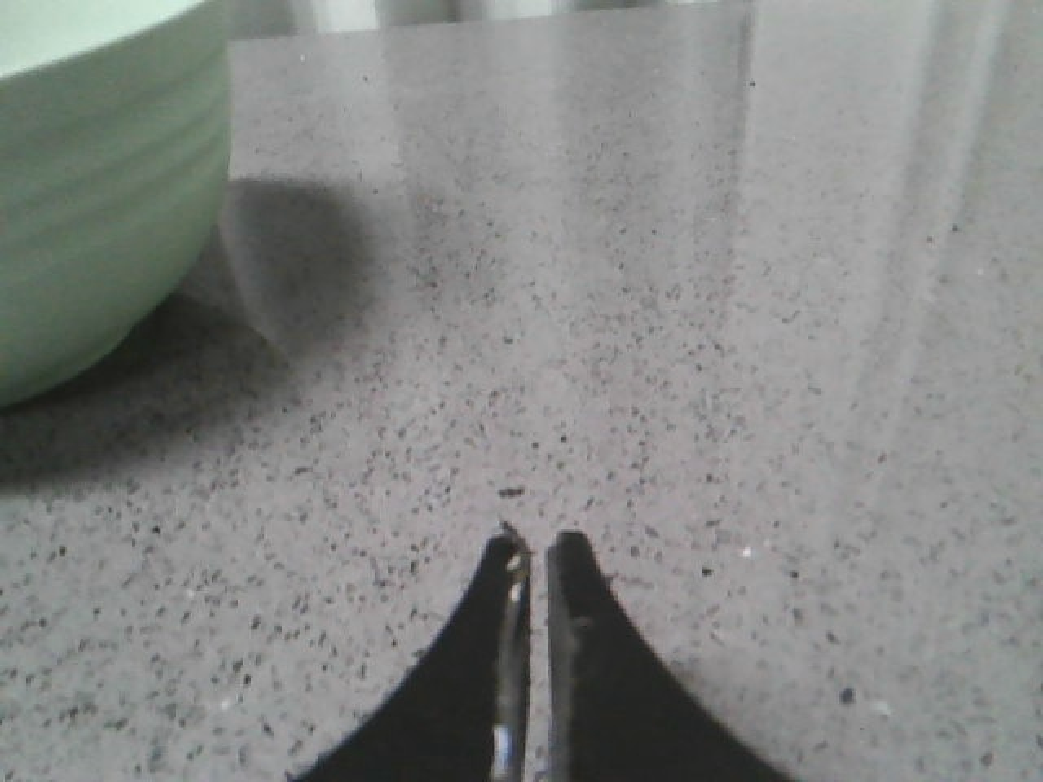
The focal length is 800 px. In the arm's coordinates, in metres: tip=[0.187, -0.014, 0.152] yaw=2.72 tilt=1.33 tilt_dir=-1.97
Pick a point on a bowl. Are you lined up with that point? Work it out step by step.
Bowl: at (114, 85)
Spot straight below the gripper: (557, 746)
Gap right in the image ≈ -0.085 m
Gap up in the image ≈ 0.106 m
Image right, in the arm's axes = (cos(yaw), sin(yaw)) = (cos(2.72), sin(2.72)) = (-0.912, 0.409)
Image up, in the arm's axes = (-sin(yaw), cos(yaw)) = (-0.409, -0.912)
Move = gap right * image right + gap up * image up = -0.085 * (-0.912, 0.409) + 0.106 * (-0.409, -0.912) = (0.034, -0.131) m
Target = tip + move = (0.187, -0.014) + (0.034, -0.131) = (0.221, -0.145) m
Length of the move = sqrt(0.034^2 + (-0.131)^2) = 0.135 m
Lined up (within 0.02 m)? 0.135 >= 0.02, so no
